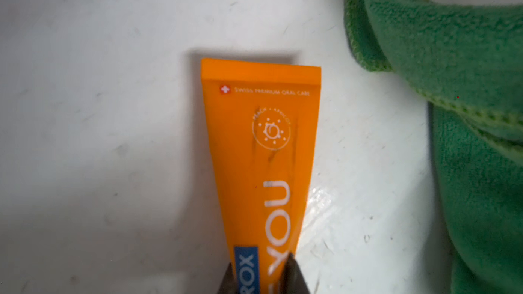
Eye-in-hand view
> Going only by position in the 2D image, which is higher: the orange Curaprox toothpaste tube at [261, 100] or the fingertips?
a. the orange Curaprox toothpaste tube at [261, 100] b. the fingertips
a. the orange Curaprox toothpaste tube at [261, 100]
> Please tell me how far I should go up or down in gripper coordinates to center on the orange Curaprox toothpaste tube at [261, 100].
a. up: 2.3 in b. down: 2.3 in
a. up: 2.3 in
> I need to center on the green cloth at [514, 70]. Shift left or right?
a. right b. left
a. right
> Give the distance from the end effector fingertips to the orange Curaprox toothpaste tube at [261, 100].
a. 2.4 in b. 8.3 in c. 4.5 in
a. 2.4 in
